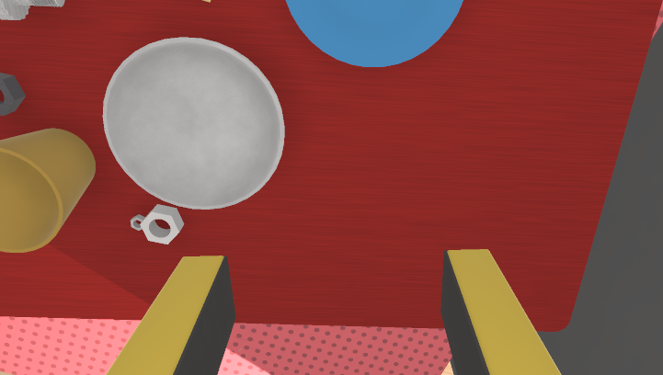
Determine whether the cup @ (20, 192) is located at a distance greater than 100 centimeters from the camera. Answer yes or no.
no

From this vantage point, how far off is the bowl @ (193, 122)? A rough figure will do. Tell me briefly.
Estimated at 45 centimeters.

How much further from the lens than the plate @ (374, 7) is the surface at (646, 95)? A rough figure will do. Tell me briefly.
By about 25 centimeters.

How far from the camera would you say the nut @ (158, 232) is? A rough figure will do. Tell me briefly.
49 centimeters, roughly.

